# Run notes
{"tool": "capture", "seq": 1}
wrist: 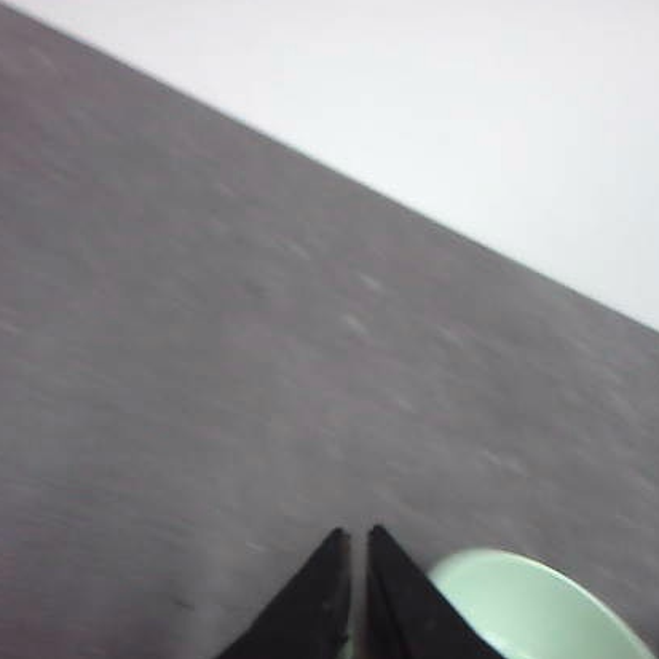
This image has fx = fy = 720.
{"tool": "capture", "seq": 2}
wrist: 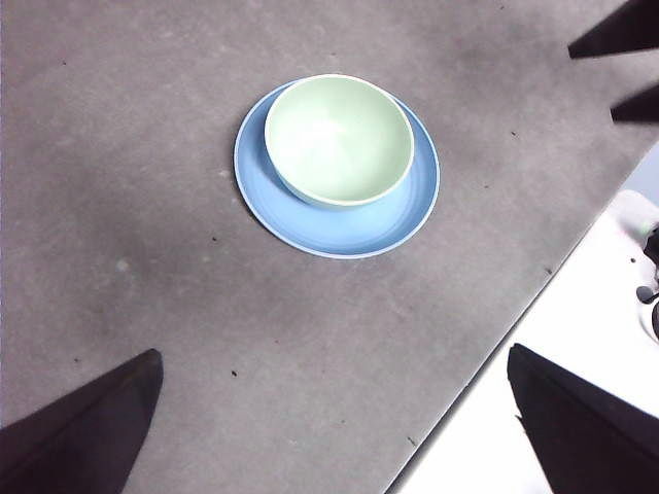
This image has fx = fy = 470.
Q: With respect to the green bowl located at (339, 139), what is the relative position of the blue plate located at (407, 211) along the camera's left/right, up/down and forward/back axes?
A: Right by 67 mm, then down by 77 mm, then back by 21 mm.
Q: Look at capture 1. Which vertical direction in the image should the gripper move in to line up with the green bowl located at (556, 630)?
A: Down.
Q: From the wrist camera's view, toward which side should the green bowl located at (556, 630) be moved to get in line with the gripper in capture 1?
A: Left.
